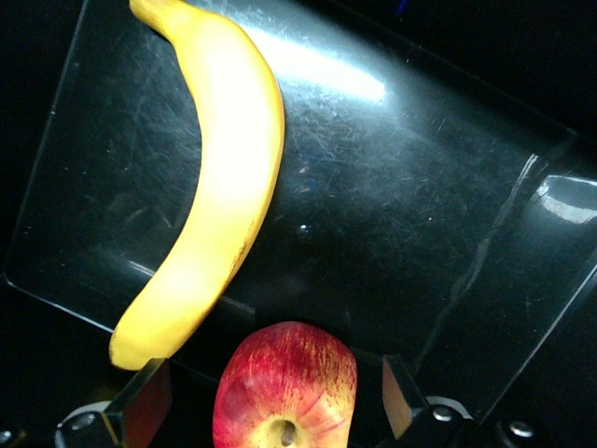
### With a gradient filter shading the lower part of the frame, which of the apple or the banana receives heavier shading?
the apple

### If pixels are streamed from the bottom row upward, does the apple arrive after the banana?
no

